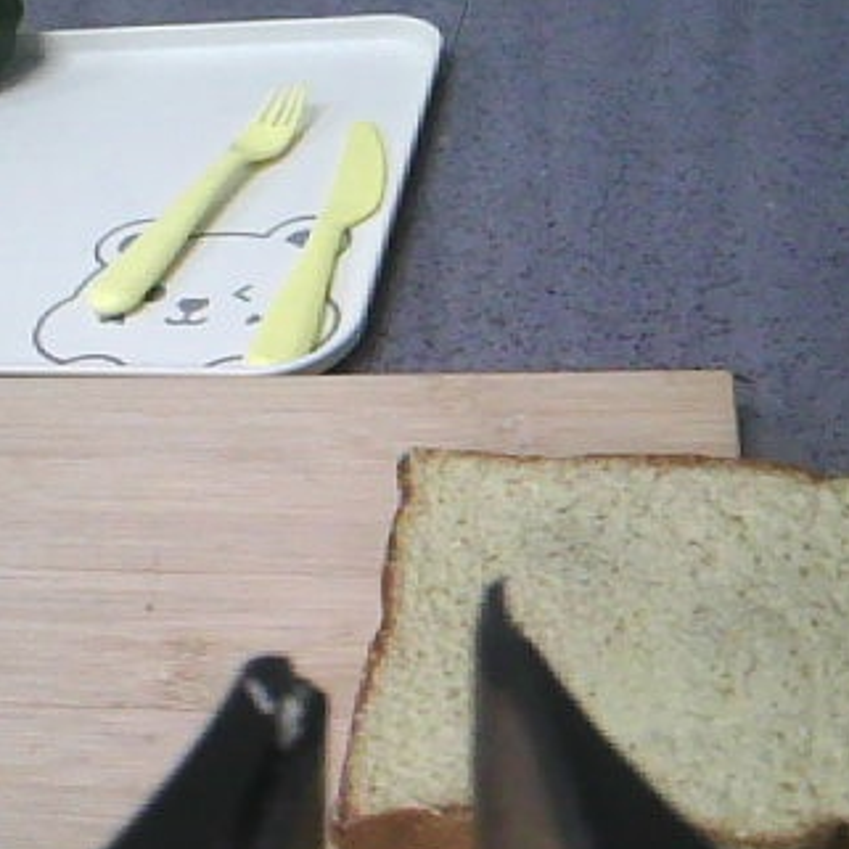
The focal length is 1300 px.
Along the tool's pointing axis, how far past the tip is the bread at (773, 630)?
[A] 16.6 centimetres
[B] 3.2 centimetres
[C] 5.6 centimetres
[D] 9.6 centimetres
[A] 16.6 centimetres
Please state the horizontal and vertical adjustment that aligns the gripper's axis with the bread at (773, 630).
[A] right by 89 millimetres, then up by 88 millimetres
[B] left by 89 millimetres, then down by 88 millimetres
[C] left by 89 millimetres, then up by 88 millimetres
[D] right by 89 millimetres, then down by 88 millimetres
[D] right by 89 millimetres, then down by 88 millimetres
